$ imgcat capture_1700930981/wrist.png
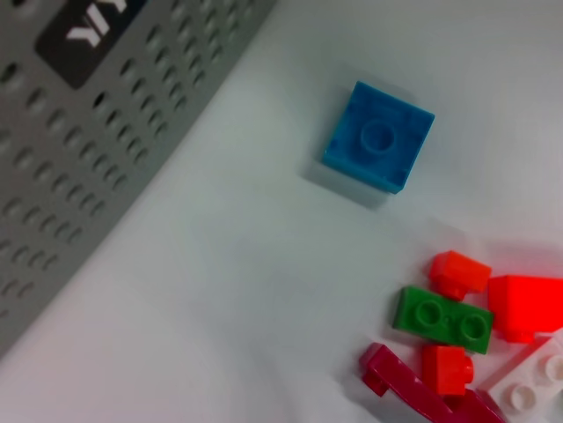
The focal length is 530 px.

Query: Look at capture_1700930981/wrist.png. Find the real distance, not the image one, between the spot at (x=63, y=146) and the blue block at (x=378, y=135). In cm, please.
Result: 11.7 centimeters
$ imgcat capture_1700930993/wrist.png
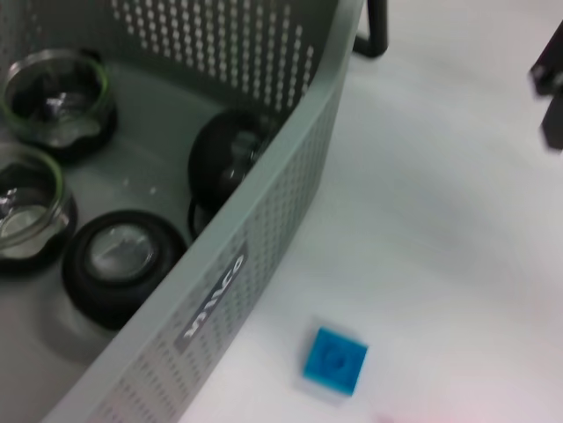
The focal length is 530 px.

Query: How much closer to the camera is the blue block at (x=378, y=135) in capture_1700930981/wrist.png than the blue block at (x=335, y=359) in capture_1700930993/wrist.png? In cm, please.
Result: 12.3 centimeters
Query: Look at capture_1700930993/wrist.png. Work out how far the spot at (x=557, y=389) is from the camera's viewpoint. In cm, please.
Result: 32.8 centimeters
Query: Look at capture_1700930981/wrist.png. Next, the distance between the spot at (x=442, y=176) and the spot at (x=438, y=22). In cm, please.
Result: 6.4 centimeters
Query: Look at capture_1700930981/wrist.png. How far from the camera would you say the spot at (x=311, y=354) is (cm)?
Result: 19.3 centimeters
